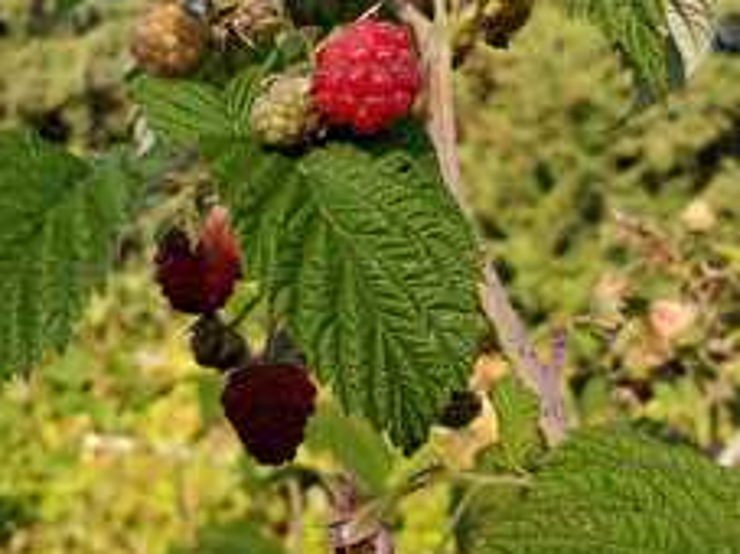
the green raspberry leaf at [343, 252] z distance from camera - 406 millimeters
